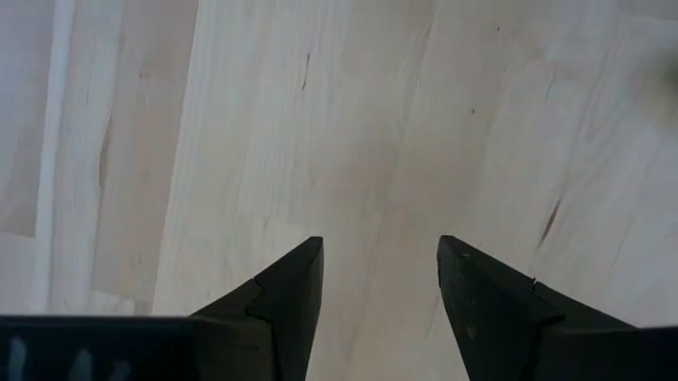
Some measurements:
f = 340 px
| more distant: the surface at (x=467, y=262) or the surface at (x=166, y=124) | the surface at (x=166, y=124) |
| estimated depth of the surface at (x=602, y=164) | 19.8 cm |
| the surface at (x=467, y=262)–the surface at (x=84, y=237) distance | 25.9 cm |
